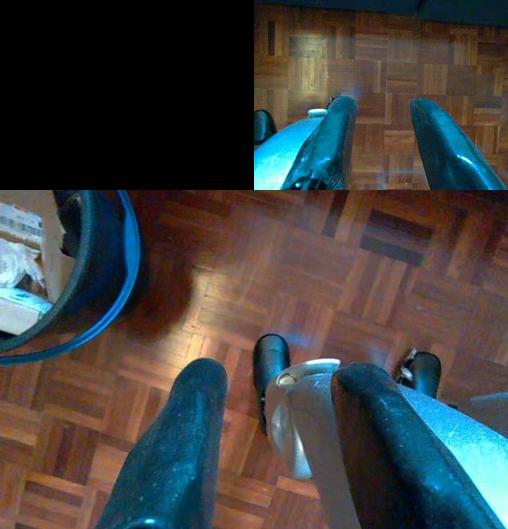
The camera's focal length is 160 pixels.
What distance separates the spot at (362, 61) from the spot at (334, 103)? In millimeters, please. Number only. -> 600
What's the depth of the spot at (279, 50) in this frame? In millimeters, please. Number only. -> 627
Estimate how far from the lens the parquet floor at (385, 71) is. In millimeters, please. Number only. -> 676
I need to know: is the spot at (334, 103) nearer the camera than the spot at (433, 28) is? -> Yes.
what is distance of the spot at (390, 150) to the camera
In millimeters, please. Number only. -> 699
